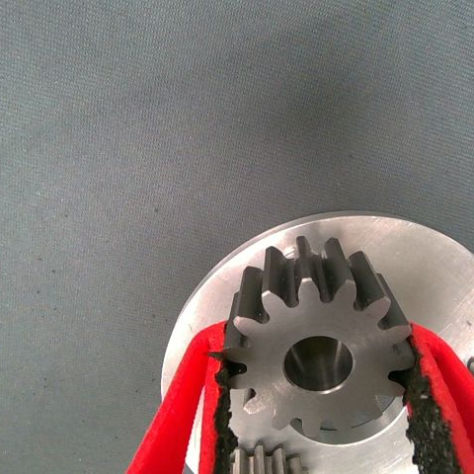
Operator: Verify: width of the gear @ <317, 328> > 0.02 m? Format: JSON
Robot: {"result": true}
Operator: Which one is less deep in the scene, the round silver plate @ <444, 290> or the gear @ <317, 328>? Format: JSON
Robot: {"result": "gear"}
